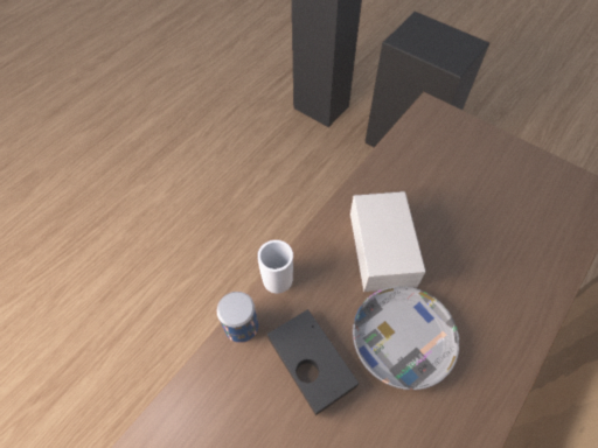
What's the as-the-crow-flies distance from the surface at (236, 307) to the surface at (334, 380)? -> About 9.5 in.
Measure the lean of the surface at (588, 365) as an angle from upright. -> About 0 degrees.
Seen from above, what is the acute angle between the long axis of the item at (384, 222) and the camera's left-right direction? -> About 85 degrees.
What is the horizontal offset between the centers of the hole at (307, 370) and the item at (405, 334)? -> About 8.6 in.
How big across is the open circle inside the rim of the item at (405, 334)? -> About 8.4 in.
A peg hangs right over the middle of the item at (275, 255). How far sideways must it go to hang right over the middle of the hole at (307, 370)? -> About 8.8 in.
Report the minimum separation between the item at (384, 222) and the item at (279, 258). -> About 6.1 in.
